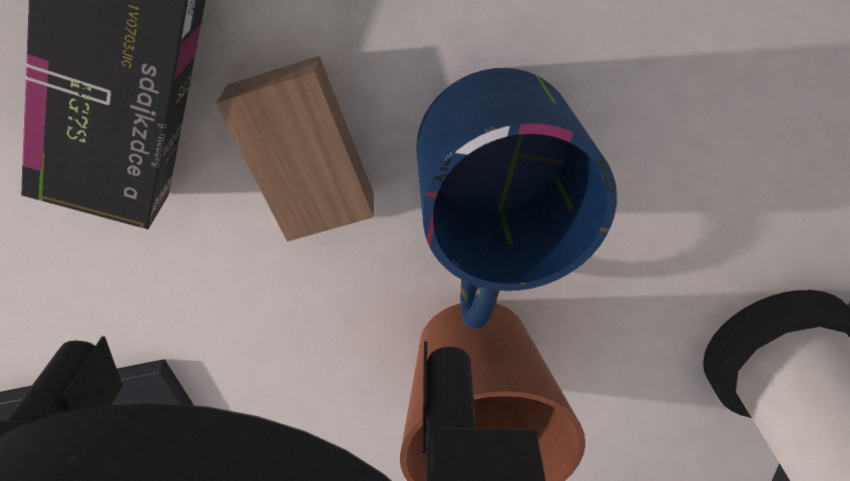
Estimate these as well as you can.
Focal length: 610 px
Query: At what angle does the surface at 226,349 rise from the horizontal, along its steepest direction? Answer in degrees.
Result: 0
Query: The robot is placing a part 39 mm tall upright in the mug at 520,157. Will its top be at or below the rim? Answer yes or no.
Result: yes
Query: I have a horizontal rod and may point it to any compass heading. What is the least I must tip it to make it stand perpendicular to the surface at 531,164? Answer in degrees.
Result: 90
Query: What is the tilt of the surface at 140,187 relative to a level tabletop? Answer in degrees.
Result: 0
